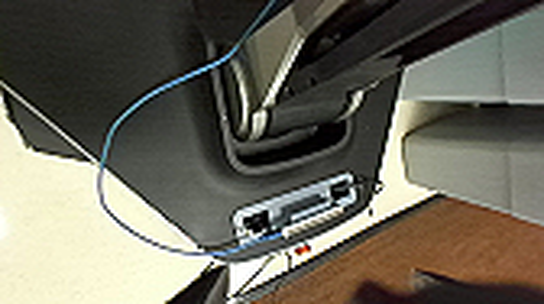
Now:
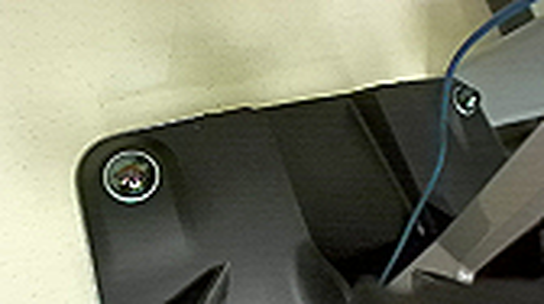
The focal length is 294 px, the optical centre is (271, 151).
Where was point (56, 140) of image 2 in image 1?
out of view
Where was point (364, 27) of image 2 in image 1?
out of view
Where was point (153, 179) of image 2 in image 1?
out of view
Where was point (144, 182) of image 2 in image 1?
out of view
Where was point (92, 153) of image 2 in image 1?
out of view
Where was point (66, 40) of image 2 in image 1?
out of view
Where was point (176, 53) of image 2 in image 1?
out of view
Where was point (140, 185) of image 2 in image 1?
out of view
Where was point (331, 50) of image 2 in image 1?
out of view
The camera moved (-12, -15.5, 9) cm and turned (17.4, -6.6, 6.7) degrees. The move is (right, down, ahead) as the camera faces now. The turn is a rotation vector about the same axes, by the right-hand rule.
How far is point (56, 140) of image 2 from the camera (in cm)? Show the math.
Match in image 1: out of view, so can't triangulate
Depth ≈ 54.8 cm
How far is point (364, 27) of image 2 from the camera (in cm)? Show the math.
Match in image 1: out of view, so can't triangulate
Depth ≈ 89.5 cm
